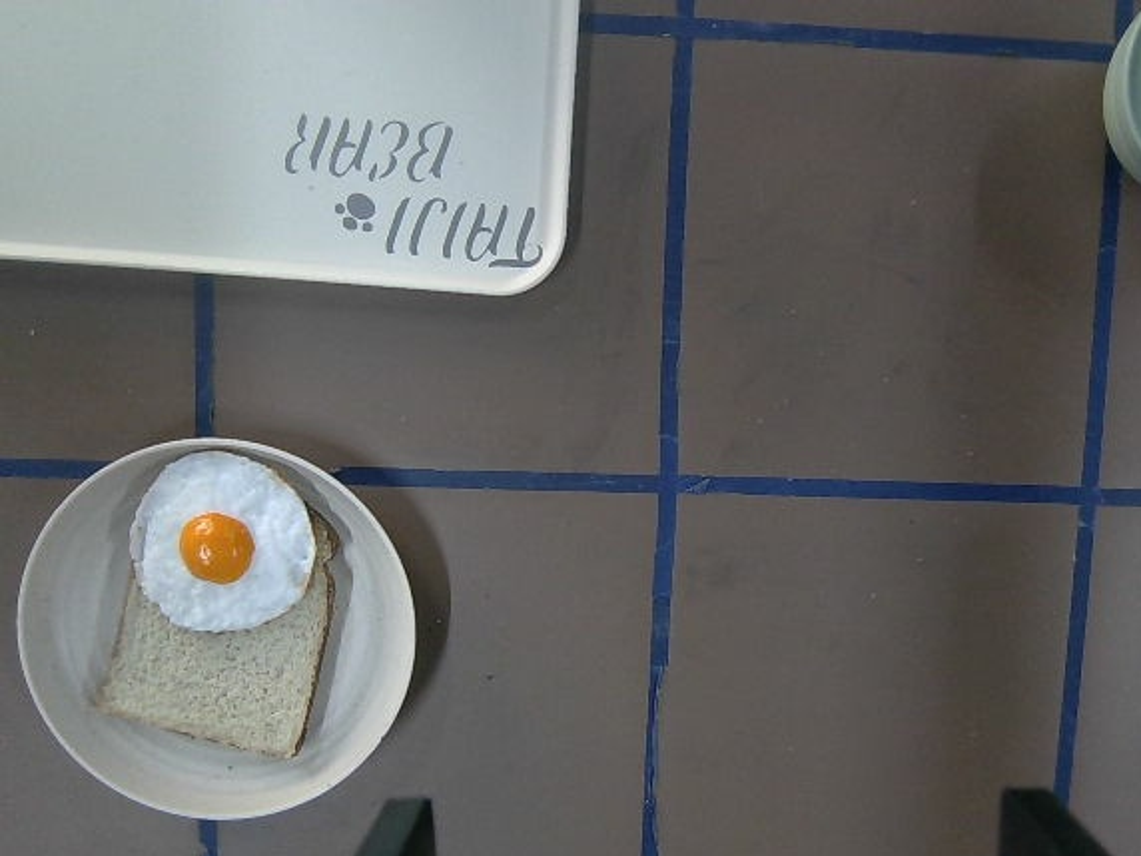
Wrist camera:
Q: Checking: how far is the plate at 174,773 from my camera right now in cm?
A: 49.2 cm from the camera.
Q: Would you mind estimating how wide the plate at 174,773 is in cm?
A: 19.8 cm, roughly.
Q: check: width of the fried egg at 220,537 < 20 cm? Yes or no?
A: Yes.
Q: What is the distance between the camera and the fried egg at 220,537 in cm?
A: It's about 46.1 cm away.
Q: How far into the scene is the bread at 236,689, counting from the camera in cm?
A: Depth: 48.4 cm.
